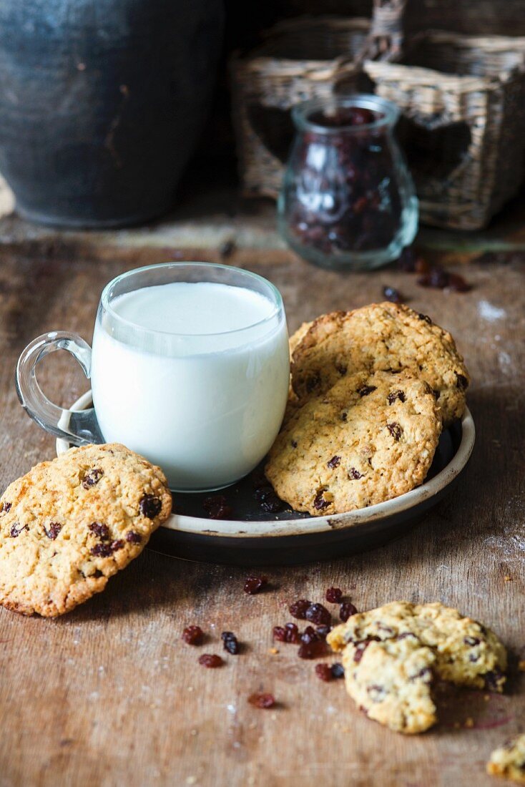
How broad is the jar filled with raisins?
About 0.081 m
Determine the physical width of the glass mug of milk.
About 0.110 m
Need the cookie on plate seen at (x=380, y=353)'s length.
About 0.073 m
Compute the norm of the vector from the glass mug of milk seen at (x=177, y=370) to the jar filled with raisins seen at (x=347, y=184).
About 0.319 m
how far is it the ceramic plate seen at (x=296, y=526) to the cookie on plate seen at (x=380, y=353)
About 0.101 m
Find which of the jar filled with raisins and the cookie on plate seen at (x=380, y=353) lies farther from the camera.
The jar filled with raisins
